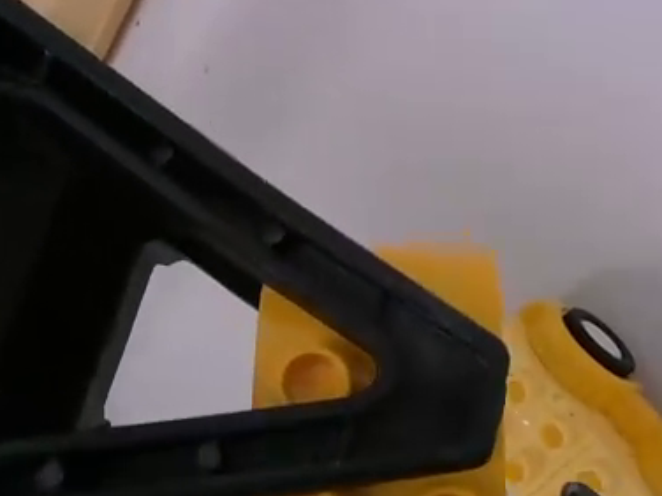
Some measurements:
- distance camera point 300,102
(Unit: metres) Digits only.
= 0.316
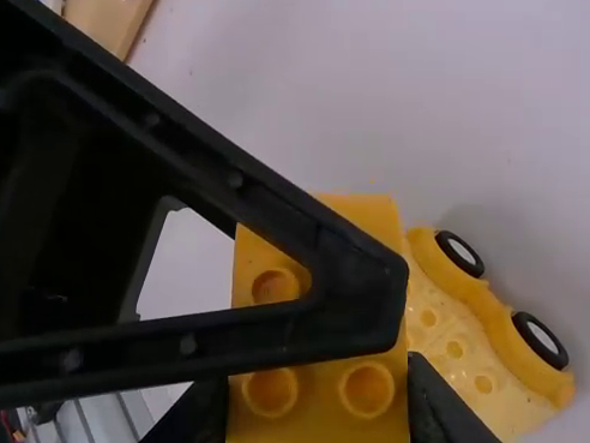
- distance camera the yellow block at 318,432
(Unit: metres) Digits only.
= 0.081
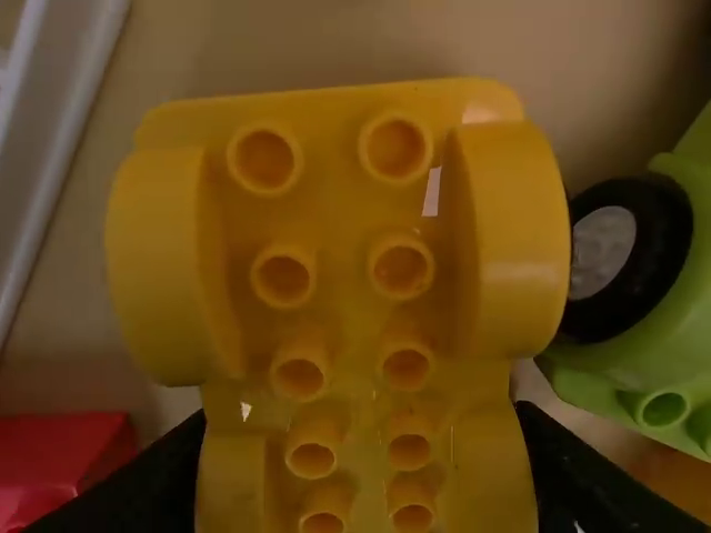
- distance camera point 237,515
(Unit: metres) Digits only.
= 0.067
